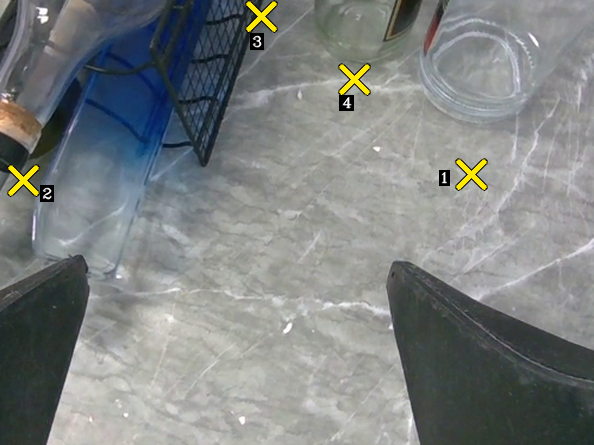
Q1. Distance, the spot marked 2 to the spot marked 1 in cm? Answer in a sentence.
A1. As the crow flies, the spot marked 2 to the spot marked 1 is 35.2 centimeters.

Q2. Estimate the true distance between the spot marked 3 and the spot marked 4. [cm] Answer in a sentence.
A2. The 3D distance between the spot marked 3 and the spot marked 4 comes to 10.2 centimeters.

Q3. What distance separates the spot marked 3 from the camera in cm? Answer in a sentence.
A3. The distance between the camera and the spot marked 3 comes out to 44.6 centimeters.

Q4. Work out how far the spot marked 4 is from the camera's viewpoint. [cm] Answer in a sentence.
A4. The scene depth at the spot marked 4 is 42.7 centimeters.

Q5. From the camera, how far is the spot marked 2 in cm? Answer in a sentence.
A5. Seen from the camera, the spot marked 2 lies at a depth of 39.6 centimeters.

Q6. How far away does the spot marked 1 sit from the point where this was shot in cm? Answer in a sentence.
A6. The z-distance from the camera to the spot marked 1 is 40.2 centimeters.

